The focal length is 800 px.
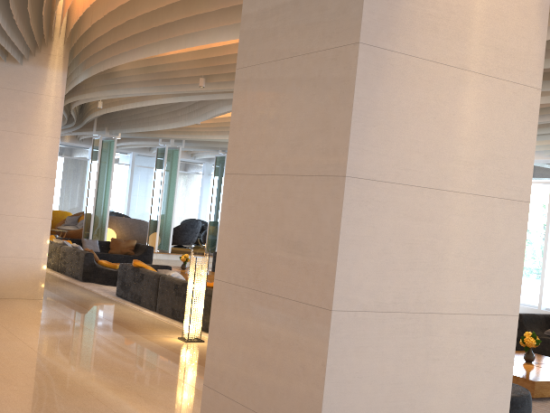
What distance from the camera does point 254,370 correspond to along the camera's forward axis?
4.26 metres

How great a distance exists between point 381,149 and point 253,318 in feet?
3.92

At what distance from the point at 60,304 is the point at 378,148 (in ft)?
31.0

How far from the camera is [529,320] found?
11544 millimetres

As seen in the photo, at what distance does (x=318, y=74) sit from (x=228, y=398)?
1856 millimetres

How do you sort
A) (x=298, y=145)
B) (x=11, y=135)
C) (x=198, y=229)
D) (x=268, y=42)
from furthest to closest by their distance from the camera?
1. (x=198, y=229)
2. (x=11, y=135)
3. (x=268, y=42)
4. (x=298, y=145)

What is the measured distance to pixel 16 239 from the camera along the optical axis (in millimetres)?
12379

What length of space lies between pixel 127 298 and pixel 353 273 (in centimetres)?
998

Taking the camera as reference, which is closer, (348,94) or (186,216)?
(348,94)

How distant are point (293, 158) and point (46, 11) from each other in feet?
26.8

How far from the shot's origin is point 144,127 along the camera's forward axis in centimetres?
2145

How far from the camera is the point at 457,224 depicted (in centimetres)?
406

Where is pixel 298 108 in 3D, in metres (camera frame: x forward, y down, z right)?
(4.12, -0.50, 0.12)

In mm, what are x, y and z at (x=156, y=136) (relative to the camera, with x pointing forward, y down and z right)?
(22819, -1955, -3312)

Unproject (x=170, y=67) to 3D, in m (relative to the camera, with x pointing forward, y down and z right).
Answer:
(12.76, -2.19, -1.64)

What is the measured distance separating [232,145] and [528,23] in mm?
1803

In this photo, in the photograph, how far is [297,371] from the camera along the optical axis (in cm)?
390

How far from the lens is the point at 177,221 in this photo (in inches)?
1273

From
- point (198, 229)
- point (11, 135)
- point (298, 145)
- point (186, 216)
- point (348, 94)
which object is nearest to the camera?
point (348, 94)

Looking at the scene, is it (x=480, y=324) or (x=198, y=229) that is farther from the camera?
(x=198, y=229)

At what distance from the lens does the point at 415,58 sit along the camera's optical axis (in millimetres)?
3878

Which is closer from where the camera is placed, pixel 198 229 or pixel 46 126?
pixel 46 126

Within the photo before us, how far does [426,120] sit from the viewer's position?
3.93 meters
